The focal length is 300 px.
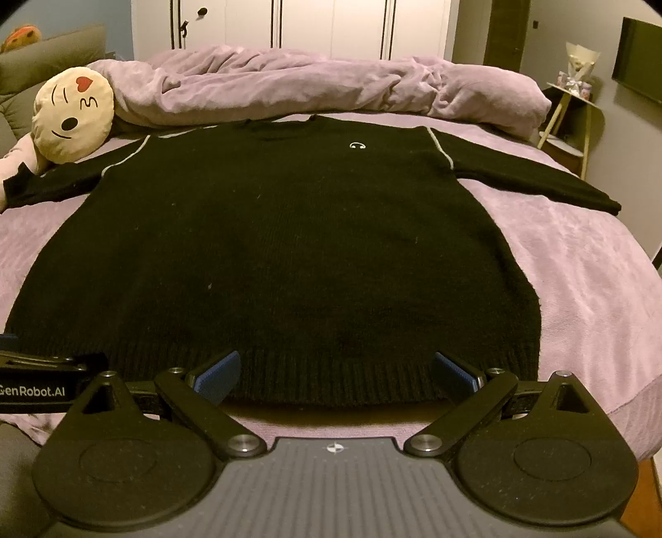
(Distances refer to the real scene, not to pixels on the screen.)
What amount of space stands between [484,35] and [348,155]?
13.924 feet

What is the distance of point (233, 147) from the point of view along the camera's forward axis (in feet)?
1.622

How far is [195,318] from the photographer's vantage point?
229 millimetres

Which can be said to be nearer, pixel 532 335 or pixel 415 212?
pixel 532 335

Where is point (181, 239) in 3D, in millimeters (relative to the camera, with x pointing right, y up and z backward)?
(-158, 40, -291)

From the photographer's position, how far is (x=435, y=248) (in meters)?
0.297

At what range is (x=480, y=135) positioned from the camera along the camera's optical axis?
2.119ft

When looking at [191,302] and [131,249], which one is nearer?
[191,302]

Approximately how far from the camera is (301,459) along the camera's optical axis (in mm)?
52

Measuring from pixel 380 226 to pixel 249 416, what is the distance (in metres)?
0.223

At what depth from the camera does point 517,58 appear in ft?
7.518

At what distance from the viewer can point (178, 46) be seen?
1.658 meters

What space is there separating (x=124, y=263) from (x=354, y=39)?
2.310 m

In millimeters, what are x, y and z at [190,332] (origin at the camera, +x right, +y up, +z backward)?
(-113, -43, -220)

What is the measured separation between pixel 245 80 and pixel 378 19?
70.12 inches

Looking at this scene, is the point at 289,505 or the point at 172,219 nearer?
the point at 289,505

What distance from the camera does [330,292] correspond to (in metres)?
0.253

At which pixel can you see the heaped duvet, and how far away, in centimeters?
(323, 86), 66.0 centimeters
